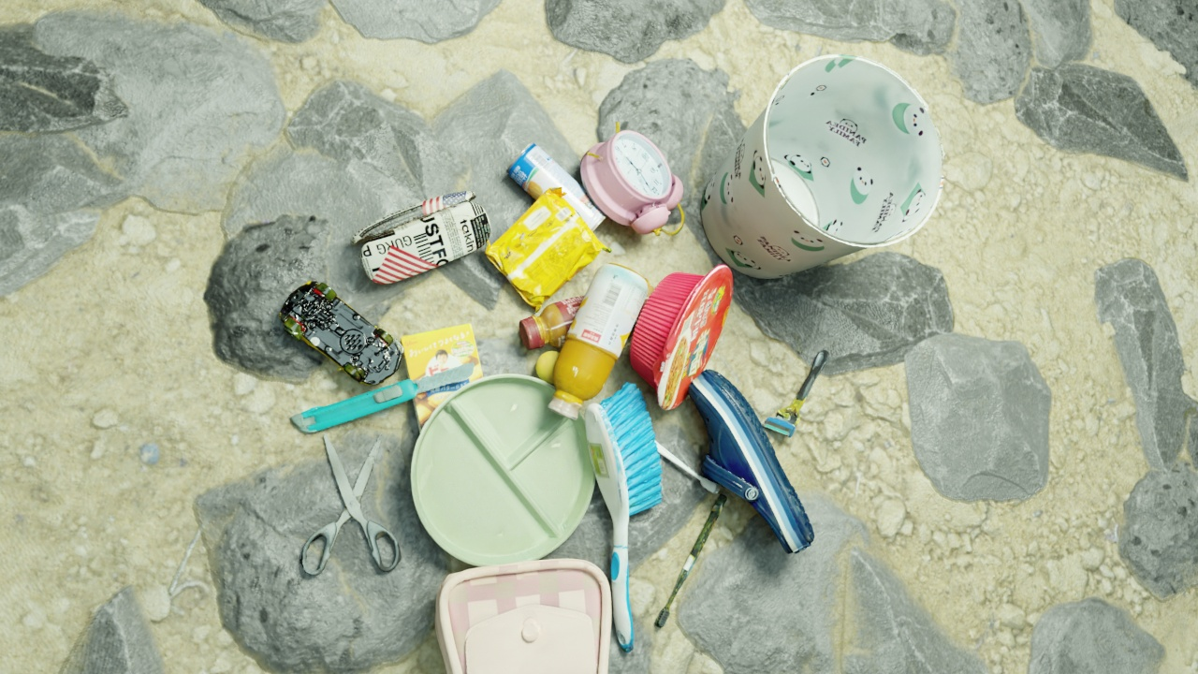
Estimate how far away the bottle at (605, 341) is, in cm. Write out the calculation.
Opposite edges: (629, 268), (559, 414)
Physical size across the view ≈ 19.1 cm
Size in pixels = sqrt((629 - 559)^2 + (414 - 268)^2) = 162 px
Focal length ≈ 860 px
Depth = focal length * physical size / size in pixels = 860 * 19.1 / 162 = 101.4 cm
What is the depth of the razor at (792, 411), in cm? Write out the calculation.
Opposite edges: (828, 351), (768, 429)
Physical size across the view ≈ 13.3 cm
Size in pixels = sqrt((828 - 768)^2 + (429 - 351)^2) = 98 px
Depth = focal length * physical size / size in pixels = 860 * 13.3 / 98 = 116.7 cm
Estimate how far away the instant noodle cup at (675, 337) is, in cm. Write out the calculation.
Opposite edges: (722, 263), (660, 407)
Physical size across the view ≈ 19.4 cm
Size in pixels = sqrt((722 - 660)^2 + (407 - 263)^2) = 157 px
Depth = focal length * physical size / size in pixels = 860 * 19.4 / 157 = 106.3 cm
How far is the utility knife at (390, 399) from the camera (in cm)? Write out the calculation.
Opposite edges: (295, 426), (473, 367)
Physical size across the view ≈ 21.8 cm
Size in pixels = sqrt((473 - 295)^2 + (426 - 367)^2) = 188 px
Depth = focal length * physical size / size in pixels = 860 * 21.8 / 188 = 99.7 cm
